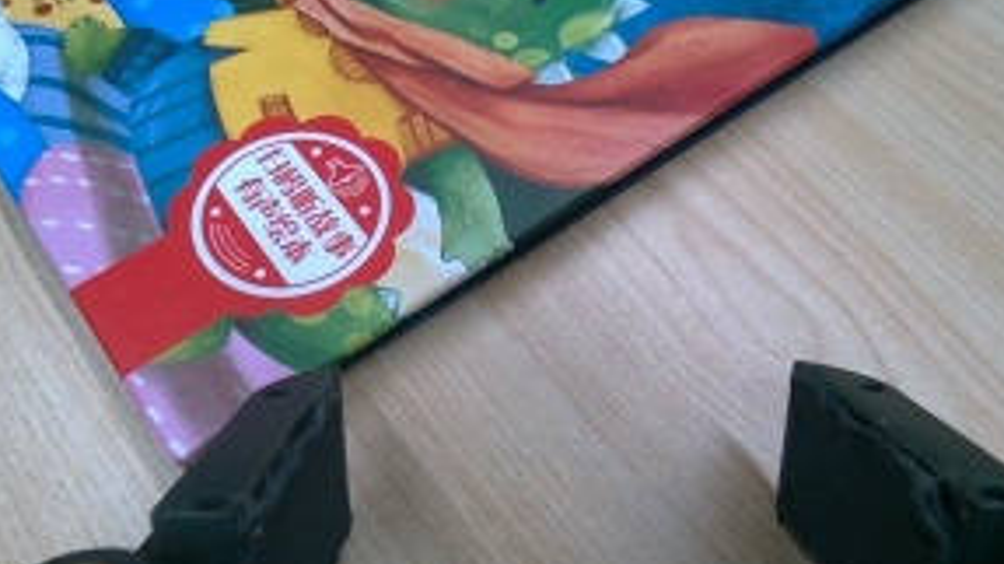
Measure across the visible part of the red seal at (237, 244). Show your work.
Physical size ≈ 5.6 cm
Endpoints: (89, 325), (401, 157)
Size in the image = √((401 - 89)² + (325 - 157)²) = 354 px
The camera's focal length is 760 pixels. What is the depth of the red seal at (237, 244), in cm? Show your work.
Distance = focal length · physical size / size in the image = 760 · 5.6 / 354 = 12.0 cm
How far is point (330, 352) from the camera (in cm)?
11.5
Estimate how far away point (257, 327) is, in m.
0.116
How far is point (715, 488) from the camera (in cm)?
10.9
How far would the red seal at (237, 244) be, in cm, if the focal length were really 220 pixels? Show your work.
Distance = focal length · physical size / size in the image = 220 · 5.6 / 354 = 3.5 cm
